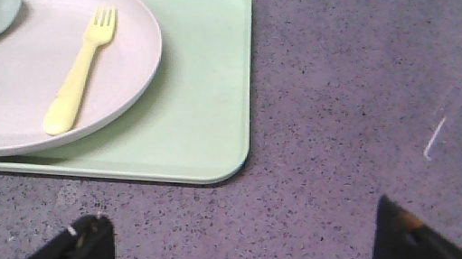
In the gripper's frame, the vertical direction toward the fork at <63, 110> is down.
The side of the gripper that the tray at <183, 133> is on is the left.
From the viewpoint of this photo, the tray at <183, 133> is 355 millimetres away.
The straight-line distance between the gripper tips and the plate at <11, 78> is 332 millimetres.
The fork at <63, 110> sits 277 millimetres from the gripper's fingertips.
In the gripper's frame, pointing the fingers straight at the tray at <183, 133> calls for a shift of 43 millimetres to the left and 62 millimetres down.
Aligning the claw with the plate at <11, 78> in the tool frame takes 192 millimetres to the left and 28 millimetres down.
